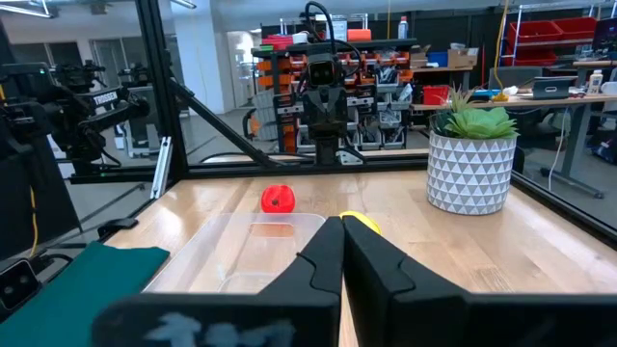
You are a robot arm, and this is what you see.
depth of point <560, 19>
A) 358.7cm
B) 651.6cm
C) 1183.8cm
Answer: A)
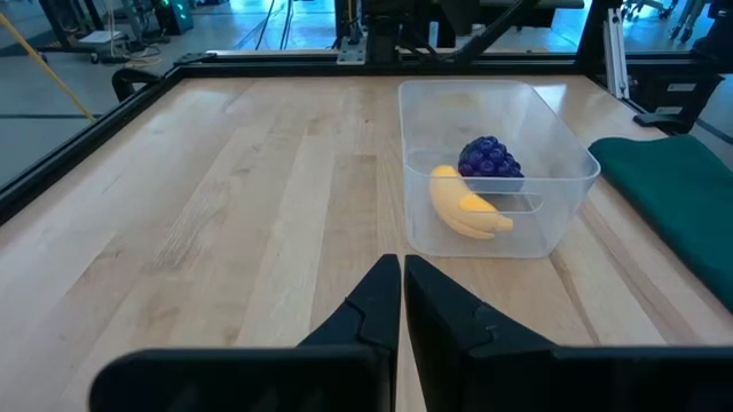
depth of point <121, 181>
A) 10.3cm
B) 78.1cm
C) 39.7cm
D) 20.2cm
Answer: C)
